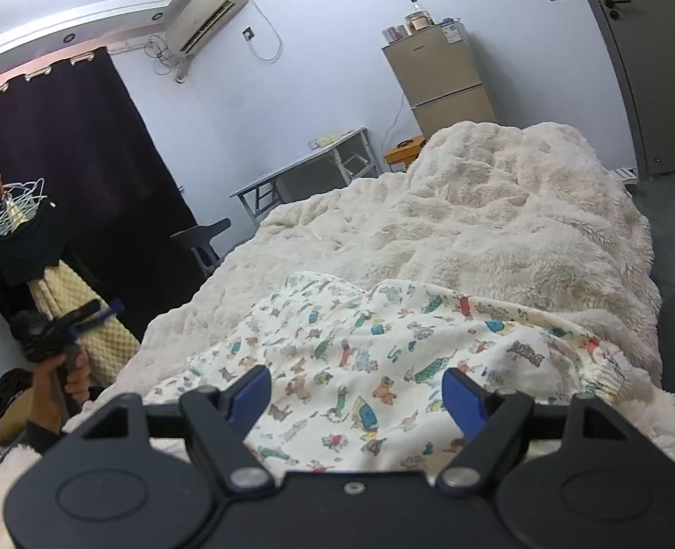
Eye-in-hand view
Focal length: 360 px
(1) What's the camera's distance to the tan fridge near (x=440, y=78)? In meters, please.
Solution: The depth is 1.45 m.
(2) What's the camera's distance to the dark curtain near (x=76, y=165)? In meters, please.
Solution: Its depth is about 1.86 m.
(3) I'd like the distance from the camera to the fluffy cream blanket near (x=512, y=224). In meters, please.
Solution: Maybe 0.48 m.
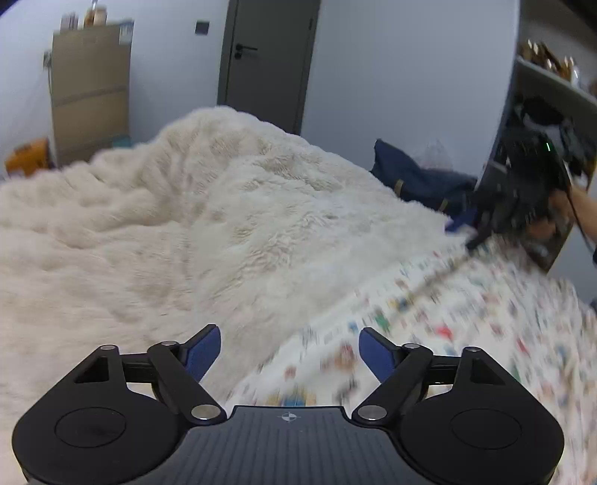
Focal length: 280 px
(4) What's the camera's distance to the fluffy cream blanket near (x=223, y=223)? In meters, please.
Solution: The depth is 0.36 m.
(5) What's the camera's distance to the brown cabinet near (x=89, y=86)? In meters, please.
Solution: Its depth is about 0.80 m.
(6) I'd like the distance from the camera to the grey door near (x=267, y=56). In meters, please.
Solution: Maybe 1.58 m.
